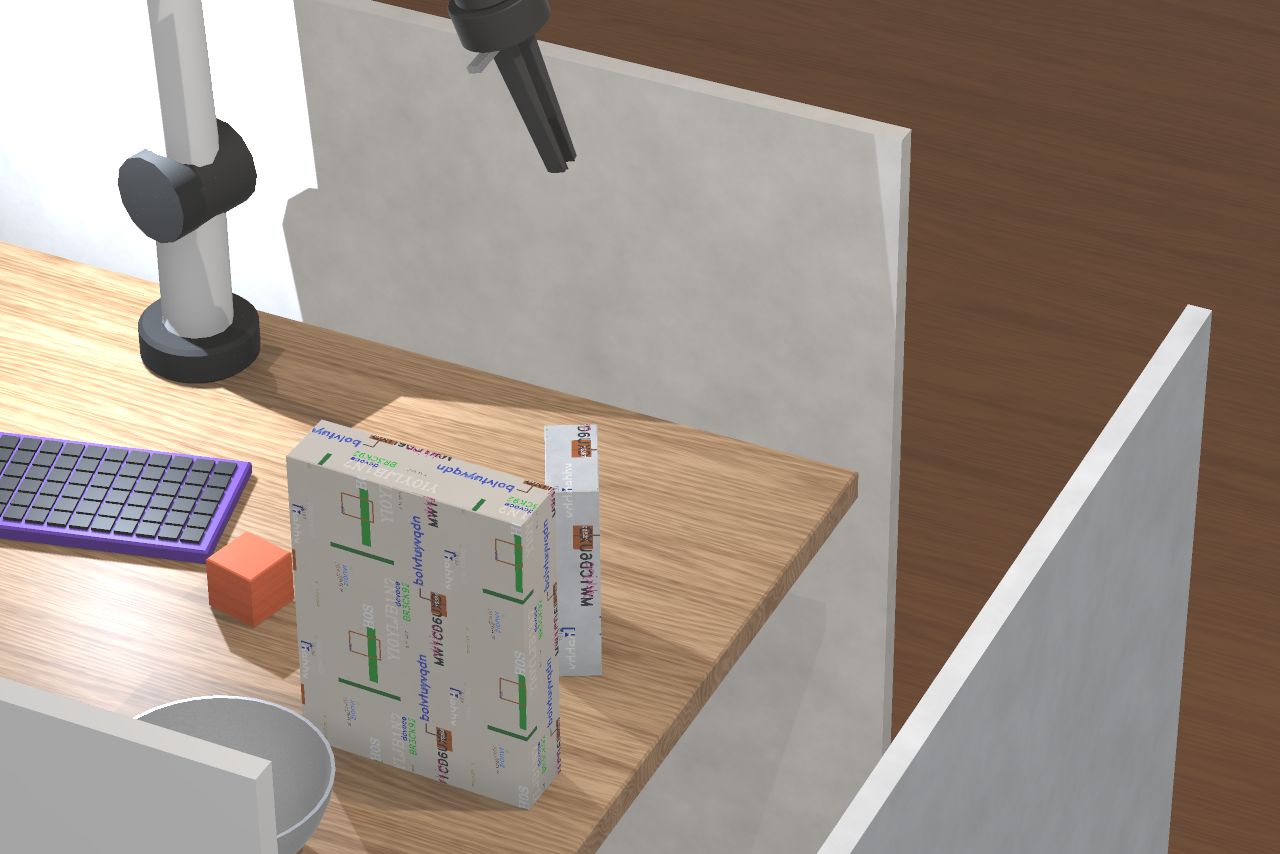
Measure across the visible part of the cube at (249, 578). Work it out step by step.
Physical size ≈ 6.6 cm
Endpoints: (231, 616), (268, 542)
Size in pixels = √((268 − 231)² + (616 − 542)²) = 83 px
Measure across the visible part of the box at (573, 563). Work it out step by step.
Physical size ≈ 20.0 cm
Endpoints: (570, 425), (576, 675)
Size in pixels = √((576 − 570)² + (675 − 425)²) = 250 px
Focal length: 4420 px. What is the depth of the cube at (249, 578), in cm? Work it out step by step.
Depth = focal length × physical size ÷ size in pixels = 4420 × 6.6 ÷ 83 = 351.5 cm
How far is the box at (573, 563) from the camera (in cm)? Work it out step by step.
Depth = focal length × physical size ÷ size in pixels = 4420 × 20.0 ÷ 250 = 353.6 cm
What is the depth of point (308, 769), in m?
3.330
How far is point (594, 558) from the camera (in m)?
3.418
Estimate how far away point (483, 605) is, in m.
3.257
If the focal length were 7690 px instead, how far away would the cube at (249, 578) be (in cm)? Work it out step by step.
Depth = focal length × physical size ÷ size in pixels = 7690 × 6.6 ÷ 83 = 611.5 cm
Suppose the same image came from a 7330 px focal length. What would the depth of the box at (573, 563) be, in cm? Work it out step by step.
Depth = focal length × physical size ÷ size in pixels = 7330 × 20.0 ÷ 250 = 586.4 cm
